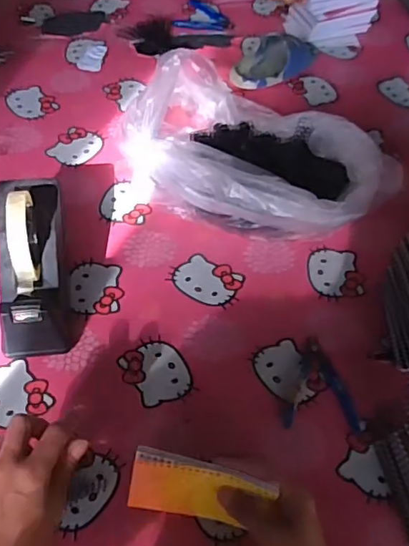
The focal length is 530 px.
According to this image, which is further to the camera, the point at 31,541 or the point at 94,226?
the point at 94,226

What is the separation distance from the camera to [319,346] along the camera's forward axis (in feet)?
2.178

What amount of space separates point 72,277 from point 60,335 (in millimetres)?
116

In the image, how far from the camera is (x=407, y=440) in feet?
1.732

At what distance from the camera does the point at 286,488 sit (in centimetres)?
47.0

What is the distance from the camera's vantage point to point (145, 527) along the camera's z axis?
516 mm

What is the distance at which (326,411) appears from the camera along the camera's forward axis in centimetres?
61.4

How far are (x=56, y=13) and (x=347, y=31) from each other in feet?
1.892

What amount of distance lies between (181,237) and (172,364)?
197 millimetres

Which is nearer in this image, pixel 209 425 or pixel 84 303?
pixel 209 425

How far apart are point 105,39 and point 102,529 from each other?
87.4 centimetres

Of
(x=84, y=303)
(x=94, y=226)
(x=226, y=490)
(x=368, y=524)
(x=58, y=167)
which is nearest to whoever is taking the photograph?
(x=226, y=490)

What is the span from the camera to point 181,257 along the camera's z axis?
0.730 m

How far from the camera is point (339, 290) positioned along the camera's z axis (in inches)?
28.44

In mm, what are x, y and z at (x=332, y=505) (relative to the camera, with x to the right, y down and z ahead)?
(134, 244, 554)

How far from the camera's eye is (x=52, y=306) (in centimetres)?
59.6

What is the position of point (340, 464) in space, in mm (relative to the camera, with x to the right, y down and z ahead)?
(148, 210, 583)

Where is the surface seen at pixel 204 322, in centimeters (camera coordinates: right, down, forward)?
(0.0, 6.3, 67.0)

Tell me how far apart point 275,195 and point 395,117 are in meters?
0.399

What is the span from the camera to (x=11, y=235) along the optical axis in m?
0.580

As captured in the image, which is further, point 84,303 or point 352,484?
point 84,303

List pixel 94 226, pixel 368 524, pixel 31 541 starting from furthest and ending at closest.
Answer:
pixel 94 226
pixel 368 524
pixel 31 541

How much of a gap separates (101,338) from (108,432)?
120mm
